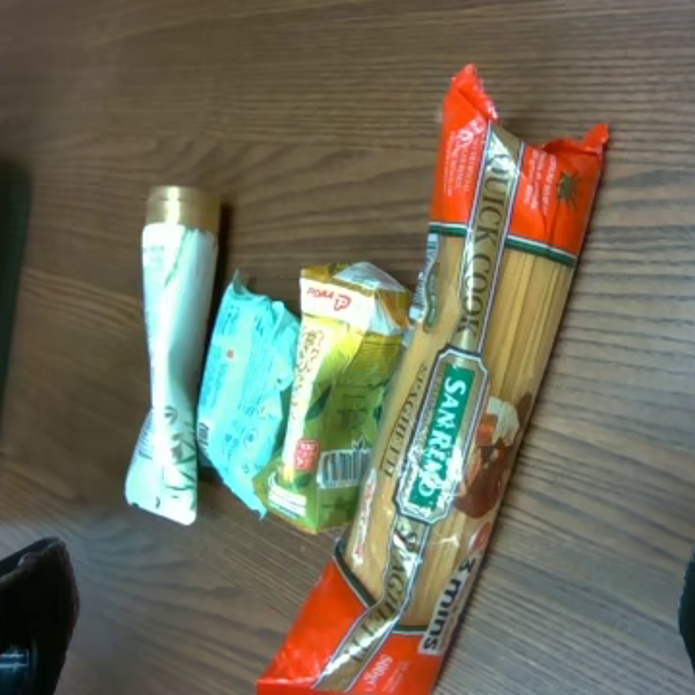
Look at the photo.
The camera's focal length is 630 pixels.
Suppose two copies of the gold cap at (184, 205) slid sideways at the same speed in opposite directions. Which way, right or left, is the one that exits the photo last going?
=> Right.
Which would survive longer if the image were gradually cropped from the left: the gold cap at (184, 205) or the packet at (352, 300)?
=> The packet.
